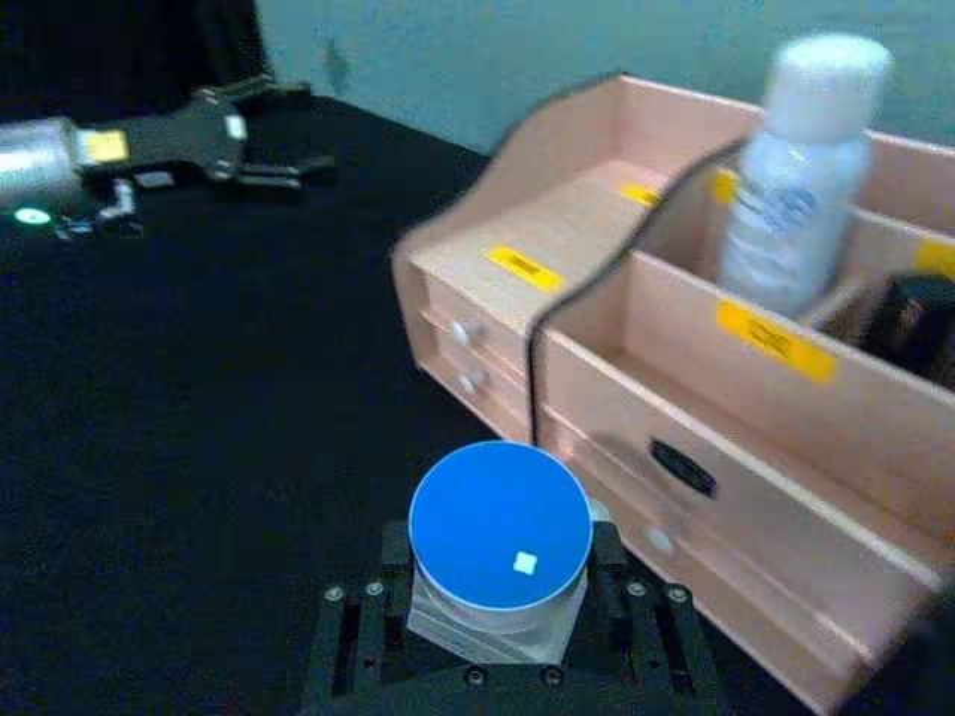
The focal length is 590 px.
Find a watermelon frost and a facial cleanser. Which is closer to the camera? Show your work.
Watermelon frost: at (500, 542), depth: about 14.6 cm
Facial cleanser: at (799, 157), depth: about 21.0 cm
Depths: 14.6 < 21.0
Answer: watermelon frost
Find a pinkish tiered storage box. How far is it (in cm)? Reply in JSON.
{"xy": [627, 319], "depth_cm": 29.8}
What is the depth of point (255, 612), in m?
0.270
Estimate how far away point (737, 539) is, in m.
0.220
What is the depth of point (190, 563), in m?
0.293
